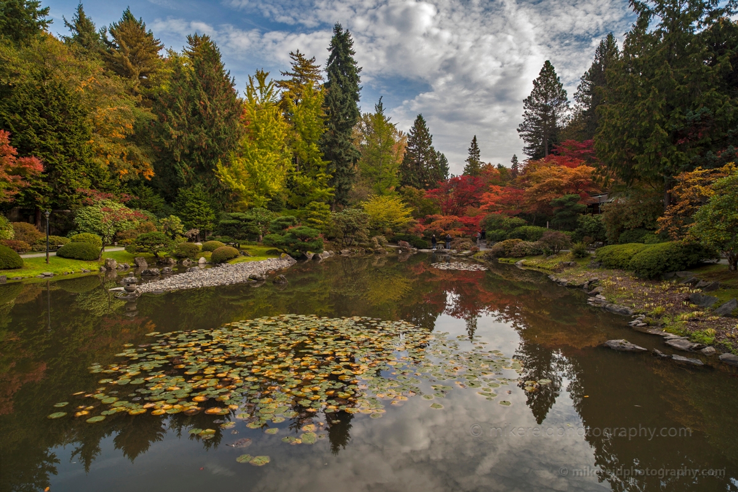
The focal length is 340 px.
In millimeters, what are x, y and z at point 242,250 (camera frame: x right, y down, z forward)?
(-7237, 264, 19484)

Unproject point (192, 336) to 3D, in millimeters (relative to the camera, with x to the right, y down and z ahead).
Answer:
(-3313, 1694, 6398)

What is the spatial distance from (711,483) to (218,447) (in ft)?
15.0

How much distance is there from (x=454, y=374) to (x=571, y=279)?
33.9 feet

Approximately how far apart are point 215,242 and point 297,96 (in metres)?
19.5

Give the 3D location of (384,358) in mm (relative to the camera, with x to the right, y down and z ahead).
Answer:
(255, 1826, 5535)

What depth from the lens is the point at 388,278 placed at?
576 inches

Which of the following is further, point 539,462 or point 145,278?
point 145,278

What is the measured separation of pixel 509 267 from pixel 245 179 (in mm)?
18061

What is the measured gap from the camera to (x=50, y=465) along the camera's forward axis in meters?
3.08

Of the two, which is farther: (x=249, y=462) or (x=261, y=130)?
(x=261, y=130)

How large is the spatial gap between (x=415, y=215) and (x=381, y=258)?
34.2 feet

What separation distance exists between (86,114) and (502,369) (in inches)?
893

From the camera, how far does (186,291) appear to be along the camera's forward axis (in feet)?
35.3

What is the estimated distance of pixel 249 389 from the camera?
438cm

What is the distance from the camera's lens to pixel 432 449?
11.3ft

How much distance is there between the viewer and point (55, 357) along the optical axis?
215 inches

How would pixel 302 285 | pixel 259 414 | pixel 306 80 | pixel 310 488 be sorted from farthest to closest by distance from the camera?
1. pixel 306 80
2. pixel 302 285
3. pixel 259 414
4. pixel 310 488

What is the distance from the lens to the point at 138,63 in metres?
26.8

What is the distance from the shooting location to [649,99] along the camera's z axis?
42.0 feet

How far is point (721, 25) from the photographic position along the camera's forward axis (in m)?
12.3

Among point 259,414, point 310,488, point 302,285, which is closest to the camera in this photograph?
point 310,488

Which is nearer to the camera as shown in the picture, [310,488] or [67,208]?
[310,488]
